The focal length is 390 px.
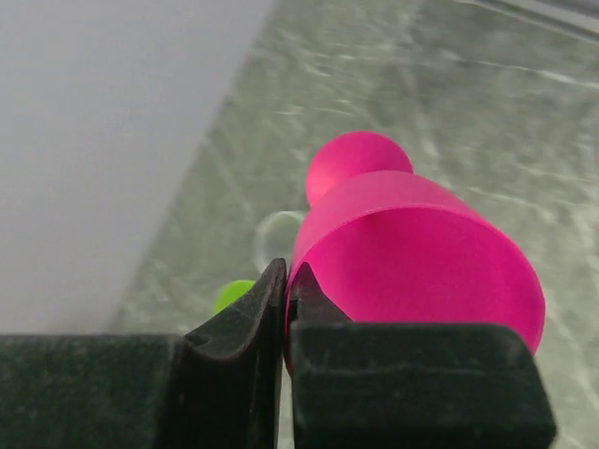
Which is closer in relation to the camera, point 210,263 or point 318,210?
point 318,210

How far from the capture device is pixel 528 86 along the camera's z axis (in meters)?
0.385

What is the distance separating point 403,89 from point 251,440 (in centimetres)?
46.5

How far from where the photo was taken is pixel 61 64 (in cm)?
45.3

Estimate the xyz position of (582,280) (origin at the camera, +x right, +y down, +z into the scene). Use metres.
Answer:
(0.257, 0.051, 0.346)

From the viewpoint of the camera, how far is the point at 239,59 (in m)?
0.613

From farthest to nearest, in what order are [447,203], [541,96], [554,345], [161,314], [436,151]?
[161,314]
[436,151]
[541,96]
[554,345]
[447,203]

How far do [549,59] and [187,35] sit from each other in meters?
0.440

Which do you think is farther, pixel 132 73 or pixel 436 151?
pixel 132 73

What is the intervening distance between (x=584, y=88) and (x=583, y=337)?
0.755 feet

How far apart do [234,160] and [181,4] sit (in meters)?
0.221

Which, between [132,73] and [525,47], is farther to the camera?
[132,73]

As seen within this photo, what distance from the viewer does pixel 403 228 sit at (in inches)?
7.31

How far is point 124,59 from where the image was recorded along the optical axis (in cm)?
49.6

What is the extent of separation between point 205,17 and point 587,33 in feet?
1.472

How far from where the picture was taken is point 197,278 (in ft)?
2.103

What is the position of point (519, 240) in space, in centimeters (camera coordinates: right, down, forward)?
(21.6, 1.6, 37.8)

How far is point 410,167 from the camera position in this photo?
26.6cm

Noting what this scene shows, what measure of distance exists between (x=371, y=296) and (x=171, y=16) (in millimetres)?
482

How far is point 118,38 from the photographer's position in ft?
1.560

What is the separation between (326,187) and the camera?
25.7 cm

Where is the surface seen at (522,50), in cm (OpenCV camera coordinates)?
(22.8, -17.9, 39.1)

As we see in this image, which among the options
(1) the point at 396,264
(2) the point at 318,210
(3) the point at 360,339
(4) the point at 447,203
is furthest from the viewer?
(1) the point at 396,264
